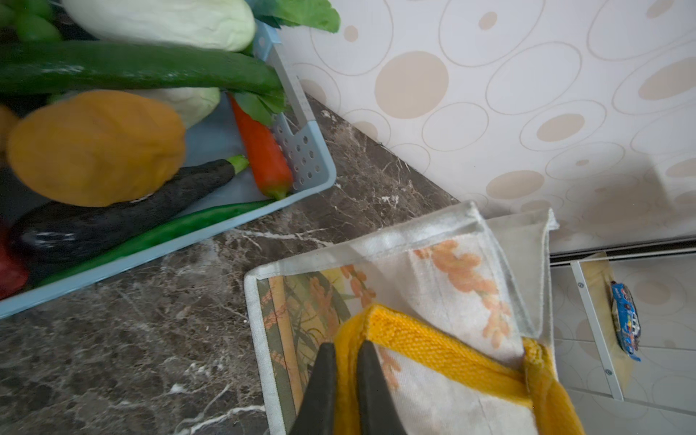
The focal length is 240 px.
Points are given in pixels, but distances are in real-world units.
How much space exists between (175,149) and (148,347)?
15.0 centimetres

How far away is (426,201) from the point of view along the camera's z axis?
48.0cm

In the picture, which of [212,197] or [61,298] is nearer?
[61,298]

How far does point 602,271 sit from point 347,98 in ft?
2.058

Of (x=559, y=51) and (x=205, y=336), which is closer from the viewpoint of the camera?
(x=205, y=336)

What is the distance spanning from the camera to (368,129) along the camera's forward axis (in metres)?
0.433

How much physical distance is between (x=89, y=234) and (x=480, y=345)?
0.760 ft

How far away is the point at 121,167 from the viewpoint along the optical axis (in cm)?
14.1

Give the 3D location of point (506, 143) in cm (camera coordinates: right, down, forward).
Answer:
(28.6, -12.3, 42.8)

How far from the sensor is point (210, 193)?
0.244 metres

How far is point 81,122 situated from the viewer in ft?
0.426

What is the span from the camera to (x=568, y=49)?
0.953 feet

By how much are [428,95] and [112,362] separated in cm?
44.9

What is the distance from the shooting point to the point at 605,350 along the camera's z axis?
38.6cm

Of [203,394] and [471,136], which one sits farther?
[471,136]

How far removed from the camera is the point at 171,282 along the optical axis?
0.214m

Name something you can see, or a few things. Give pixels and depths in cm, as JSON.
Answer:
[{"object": "grocery bag", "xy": [444, 264], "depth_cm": 10.5}, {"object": "yellow-orange handle", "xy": [433, 350], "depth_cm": 10.3}]

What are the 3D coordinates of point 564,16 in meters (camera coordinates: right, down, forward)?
(0.238, -0.205, 0.264)
